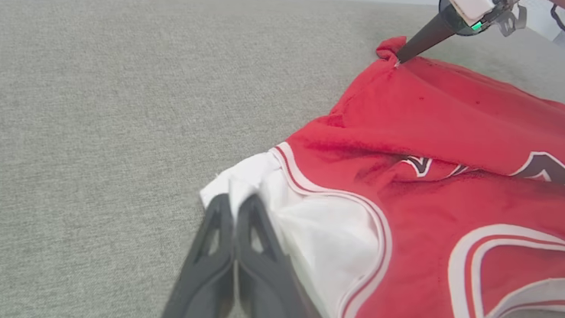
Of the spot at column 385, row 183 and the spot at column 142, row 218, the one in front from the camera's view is the spot at column 142, row 218.
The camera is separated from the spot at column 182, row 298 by 0.07 meters.
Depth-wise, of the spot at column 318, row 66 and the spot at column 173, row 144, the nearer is the spot at column 173, row 144.
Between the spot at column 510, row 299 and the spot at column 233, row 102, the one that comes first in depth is the spot at column 510, row 299.
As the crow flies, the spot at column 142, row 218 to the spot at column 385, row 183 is 0.16 meters.
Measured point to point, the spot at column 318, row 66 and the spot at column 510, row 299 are 0.23 meters apart.
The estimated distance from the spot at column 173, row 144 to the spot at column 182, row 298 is 0.18 meters.
